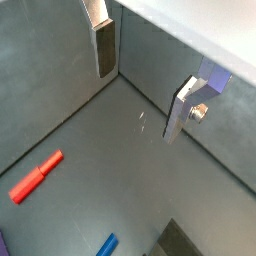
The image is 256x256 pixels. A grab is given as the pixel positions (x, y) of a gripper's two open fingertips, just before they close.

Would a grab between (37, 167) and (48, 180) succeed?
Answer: Yes

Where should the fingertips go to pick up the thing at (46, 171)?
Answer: [[28, 172], [41, 193]]

